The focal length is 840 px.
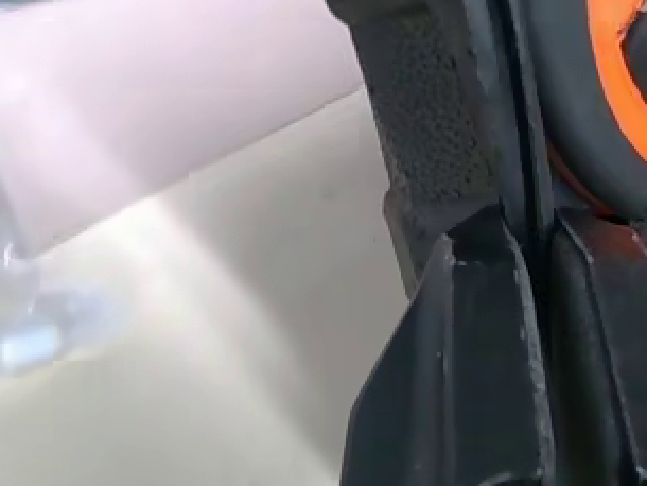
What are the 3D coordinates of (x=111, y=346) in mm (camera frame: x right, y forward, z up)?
(-45, 194, -22)

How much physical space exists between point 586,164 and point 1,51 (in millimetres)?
209

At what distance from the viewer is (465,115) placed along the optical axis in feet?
0.306

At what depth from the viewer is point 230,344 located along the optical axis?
0.647ft

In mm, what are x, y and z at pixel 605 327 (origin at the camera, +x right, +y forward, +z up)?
(24, 69, -7)

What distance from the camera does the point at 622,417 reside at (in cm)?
6.1

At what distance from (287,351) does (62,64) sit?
0.120 meters

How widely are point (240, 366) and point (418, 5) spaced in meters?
0.119

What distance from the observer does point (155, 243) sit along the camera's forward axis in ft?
0.708

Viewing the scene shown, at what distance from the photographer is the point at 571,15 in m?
0.093

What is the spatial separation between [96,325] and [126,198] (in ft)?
0.136

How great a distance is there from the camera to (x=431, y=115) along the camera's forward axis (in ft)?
0.322

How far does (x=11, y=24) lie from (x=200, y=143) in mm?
76

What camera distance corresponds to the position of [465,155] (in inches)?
3.79

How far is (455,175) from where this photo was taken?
99 mm

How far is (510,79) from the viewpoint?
9.0 cm

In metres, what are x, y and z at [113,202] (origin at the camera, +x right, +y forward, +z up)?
(-0.052, 0.223, 0.011)
